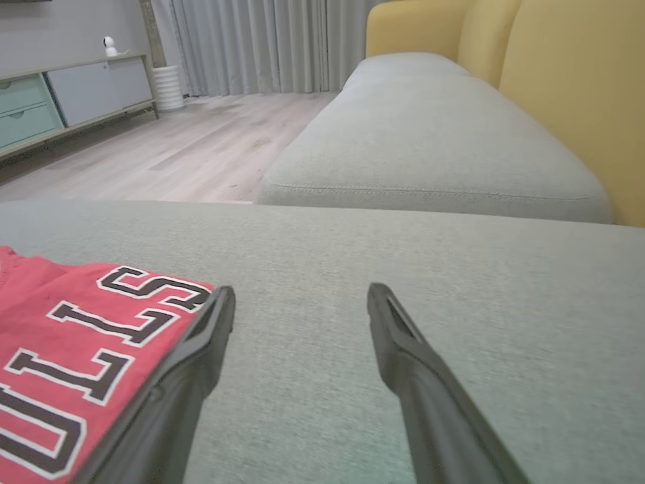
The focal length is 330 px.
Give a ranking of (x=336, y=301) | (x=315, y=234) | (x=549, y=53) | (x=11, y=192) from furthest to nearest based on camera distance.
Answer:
(x=11, y=192) → (x=549, y=53) → (x=315, y=234) → (x=336, y=301)

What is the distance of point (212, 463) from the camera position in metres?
0.140

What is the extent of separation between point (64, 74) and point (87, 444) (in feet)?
8.406

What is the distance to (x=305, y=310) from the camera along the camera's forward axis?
0.720ft

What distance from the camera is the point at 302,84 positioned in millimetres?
3452

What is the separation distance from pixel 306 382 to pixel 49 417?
0.397 feet

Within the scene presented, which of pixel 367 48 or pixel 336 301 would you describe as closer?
pixel 336 301

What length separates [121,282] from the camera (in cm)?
19.6

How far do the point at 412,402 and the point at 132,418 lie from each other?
2.29 inches

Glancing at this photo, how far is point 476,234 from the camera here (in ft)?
1.033

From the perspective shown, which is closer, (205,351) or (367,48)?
(205,351)

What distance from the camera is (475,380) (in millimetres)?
174

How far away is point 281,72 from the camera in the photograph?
344.4 cm

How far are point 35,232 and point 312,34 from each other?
3.465 metres

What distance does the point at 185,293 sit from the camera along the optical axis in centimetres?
19.6

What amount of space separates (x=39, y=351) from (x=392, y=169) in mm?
493

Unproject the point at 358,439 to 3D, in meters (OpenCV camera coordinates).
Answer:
(0.017, 0.092, 0.149)

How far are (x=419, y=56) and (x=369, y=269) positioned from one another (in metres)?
2.190

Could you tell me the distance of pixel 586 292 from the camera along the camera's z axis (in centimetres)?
23.7

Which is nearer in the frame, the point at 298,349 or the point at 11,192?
the point at 298,349

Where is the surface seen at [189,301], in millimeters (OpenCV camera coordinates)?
(-80, 36, 191)

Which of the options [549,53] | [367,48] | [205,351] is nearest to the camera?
[205,351]

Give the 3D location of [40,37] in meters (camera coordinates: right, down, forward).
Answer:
(-1.778, -1.299, 1.980)
